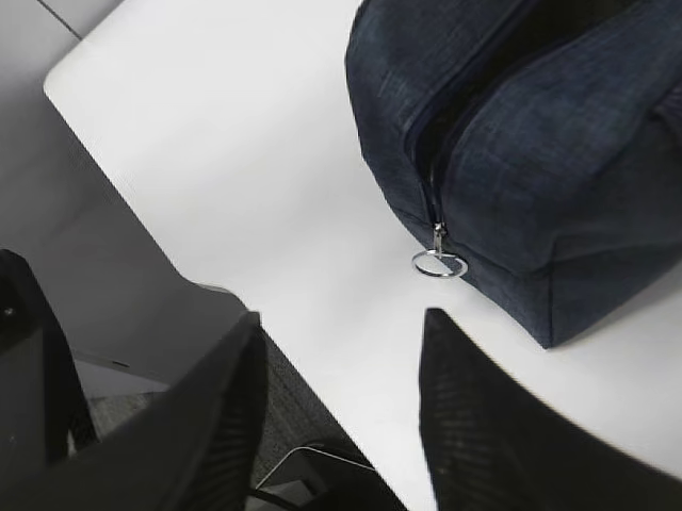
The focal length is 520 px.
which is deeper pixel (258, 33) or pixel (115, 330)
Answer: pixel (115, 330)
Depth difference? pixel (188, 228) vs. pixel (478, 356). I need it in cm.
Answer: 36.0
Please give distance of pixel (478, 356) from pixel (115, 330). I need it in cm.
Answer: 100.2
Pixel (222, 87) farther than pixel (658, 323) by (cm)?
Answer: 23.4
How far away from the viewer does pixel (4, 26) sit (cm)?
Answer: 62.3
